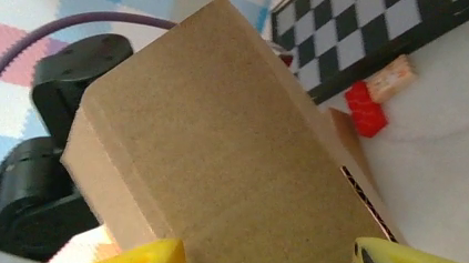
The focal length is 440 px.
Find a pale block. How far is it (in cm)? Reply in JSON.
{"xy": [391, 80], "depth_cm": 49.8}
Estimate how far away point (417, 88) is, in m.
0.48
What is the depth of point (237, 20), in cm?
11.1
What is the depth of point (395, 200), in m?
0.47
